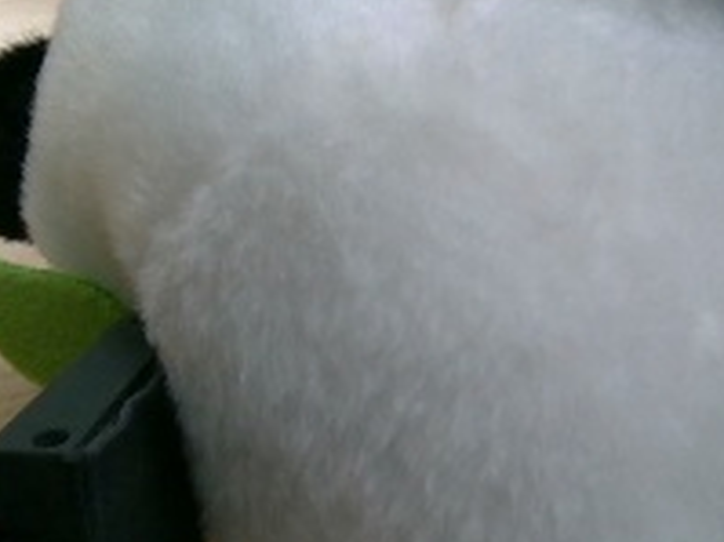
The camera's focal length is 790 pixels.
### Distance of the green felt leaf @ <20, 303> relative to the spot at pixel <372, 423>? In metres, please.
Looks like 0.060m.

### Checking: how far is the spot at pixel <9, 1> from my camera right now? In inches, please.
Its depth is about 9.7in.

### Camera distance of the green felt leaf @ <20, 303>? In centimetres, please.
That's 10.8cm.

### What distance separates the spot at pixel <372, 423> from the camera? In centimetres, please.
Approximately 6.9cm.

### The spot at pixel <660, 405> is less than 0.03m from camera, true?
No.

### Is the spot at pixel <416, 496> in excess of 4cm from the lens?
Yes.

